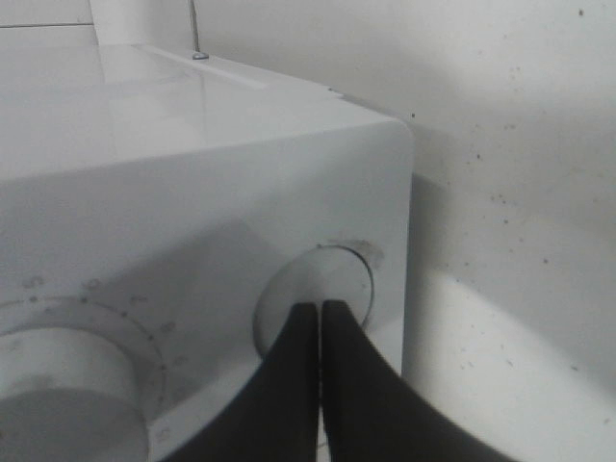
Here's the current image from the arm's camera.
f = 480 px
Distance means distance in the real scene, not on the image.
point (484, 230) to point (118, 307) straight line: 8.9 cm.
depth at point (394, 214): 12.0 cm.
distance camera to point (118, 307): 9.4 cm.
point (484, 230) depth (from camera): 12.5 cm.
